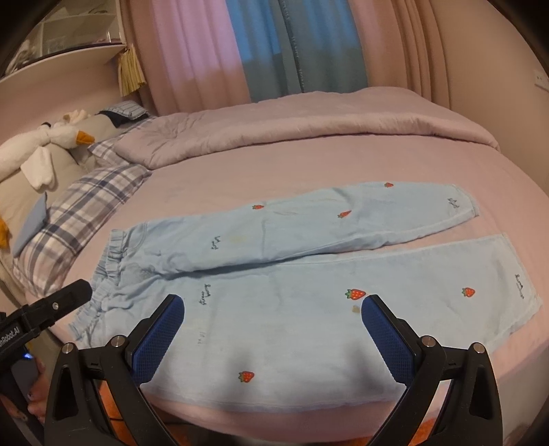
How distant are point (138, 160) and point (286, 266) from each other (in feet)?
3.003

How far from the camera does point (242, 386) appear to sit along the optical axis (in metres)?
0.161

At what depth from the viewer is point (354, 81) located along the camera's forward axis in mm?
1049

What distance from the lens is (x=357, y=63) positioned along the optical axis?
96.8 cm

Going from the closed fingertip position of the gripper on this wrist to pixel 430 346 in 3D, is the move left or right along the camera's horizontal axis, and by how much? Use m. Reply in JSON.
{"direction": "right", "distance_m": 0.060}

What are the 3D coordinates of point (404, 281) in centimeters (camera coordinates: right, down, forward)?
(14.8, 5.2, 20.5)

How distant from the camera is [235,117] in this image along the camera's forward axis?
0.942m

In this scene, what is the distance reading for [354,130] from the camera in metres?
0.587

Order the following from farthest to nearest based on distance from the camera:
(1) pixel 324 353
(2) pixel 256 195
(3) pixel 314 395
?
(2) pixel 256 195 > (1) pixel 324 353 > (3) pixel 314 395

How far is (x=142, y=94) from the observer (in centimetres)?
120.5

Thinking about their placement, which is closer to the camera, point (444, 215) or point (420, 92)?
point (444, 215)

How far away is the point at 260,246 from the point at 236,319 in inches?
3.73

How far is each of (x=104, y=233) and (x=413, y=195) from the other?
0.772 metres

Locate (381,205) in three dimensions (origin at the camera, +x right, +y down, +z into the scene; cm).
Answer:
(16.1, -4.5, 28.6)

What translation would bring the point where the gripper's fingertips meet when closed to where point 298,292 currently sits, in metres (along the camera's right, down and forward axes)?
(0.026, 0.027, 0.100)

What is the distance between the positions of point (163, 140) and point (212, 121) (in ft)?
1.018

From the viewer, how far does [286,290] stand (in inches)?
9.27

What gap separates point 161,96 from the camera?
124.3cm

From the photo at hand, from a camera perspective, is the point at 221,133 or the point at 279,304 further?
the point at 221,133

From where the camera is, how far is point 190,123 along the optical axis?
1107 mm

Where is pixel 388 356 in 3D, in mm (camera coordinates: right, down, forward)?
(51, 54, 73)

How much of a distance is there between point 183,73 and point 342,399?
1854 mm

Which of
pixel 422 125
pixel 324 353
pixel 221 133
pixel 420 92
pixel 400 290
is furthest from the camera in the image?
pixel 420 92

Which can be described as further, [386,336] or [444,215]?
[444,215]

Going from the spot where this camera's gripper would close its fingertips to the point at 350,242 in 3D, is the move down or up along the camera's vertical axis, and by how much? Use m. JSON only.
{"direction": "up", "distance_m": 0.028}

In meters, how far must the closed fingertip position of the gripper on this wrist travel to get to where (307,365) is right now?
0.095

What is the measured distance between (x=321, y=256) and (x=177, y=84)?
1.706 m
